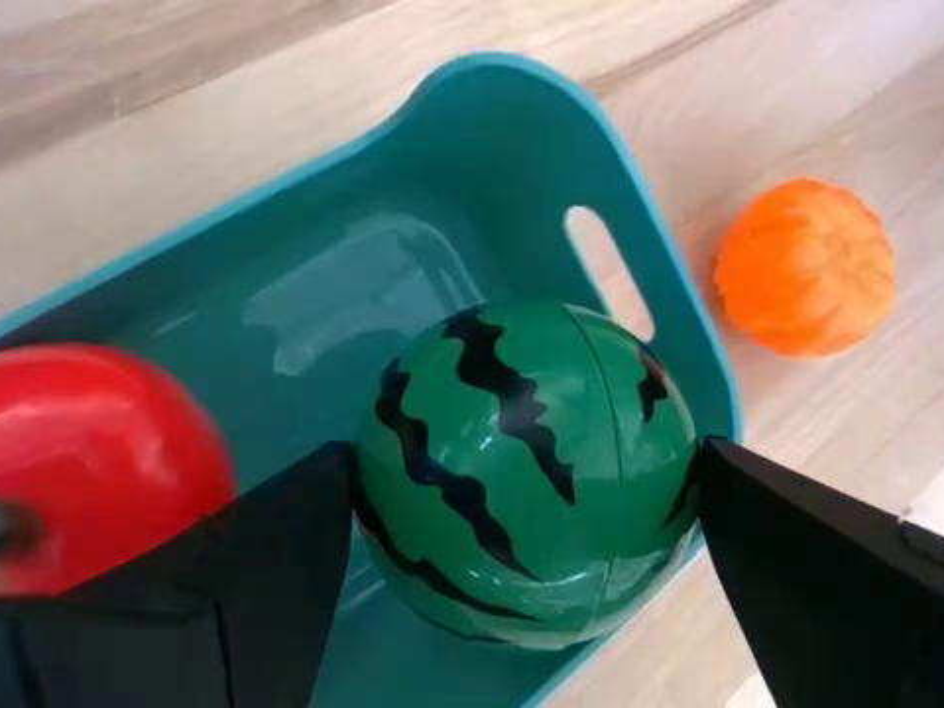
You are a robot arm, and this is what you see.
Input: Need the left-right offset of the red plastic tomato seen at (42,463) wrt the fingertips. I need it in millimetres.
Output: 67 millimeters left
Input: Based on the wrist camera, what up or down move of the end effector aligns it with the striped round green toy watermelon seen at (528,435) in millimetres?
Output: 15 millimeters up
